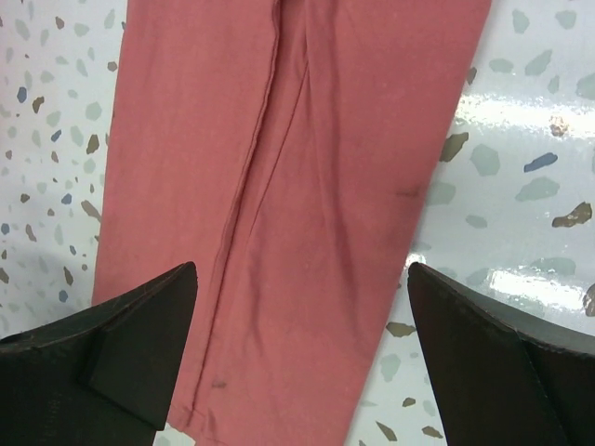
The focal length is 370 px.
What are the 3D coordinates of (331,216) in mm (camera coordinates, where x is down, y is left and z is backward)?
(-8, -17, -238)

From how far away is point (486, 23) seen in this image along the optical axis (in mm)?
190

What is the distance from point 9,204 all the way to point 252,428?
0.330 metres

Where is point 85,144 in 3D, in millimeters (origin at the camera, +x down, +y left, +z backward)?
(-73, 190, -315)

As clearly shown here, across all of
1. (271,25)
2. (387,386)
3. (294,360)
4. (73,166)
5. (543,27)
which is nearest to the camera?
(543,27)

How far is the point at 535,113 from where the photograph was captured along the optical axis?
7.48 inches

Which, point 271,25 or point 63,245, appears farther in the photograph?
point 63,245

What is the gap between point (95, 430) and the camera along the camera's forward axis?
78mm

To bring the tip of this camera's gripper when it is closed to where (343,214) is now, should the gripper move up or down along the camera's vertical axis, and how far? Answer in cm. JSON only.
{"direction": "up", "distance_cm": 2.7}

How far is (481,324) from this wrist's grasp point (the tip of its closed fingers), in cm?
7.6

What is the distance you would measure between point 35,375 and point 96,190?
0.989 feet

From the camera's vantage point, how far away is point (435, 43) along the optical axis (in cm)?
20.1

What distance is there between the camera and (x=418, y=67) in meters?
0.206

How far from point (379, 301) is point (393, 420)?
0.090m

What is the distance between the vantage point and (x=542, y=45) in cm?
18.3

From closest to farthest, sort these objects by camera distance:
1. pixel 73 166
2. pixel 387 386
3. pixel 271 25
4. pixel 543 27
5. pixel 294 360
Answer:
pixel 543 27
pixel 271 25
pixel 387 386
pixel 294 360
pixel 73 166

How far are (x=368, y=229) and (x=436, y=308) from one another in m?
0.120

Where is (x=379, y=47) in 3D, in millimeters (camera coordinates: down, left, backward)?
(-106, -44, -212)

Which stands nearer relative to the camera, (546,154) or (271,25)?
(546,154)

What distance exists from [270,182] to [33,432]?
20.2 cm

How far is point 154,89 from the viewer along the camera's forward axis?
277 mm

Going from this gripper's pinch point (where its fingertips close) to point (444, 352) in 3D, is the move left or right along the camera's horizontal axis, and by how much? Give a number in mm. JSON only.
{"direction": "right", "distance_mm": 44}

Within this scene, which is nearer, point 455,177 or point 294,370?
point 455,177

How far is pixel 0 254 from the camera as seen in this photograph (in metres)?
0.394

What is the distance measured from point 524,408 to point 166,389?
0.100 m

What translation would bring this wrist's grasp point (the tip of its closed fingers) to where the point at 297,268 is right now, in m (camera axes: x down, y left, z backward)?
(0.009, 0.004, -0.104)

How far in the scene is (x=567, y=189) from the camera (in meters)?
0.191
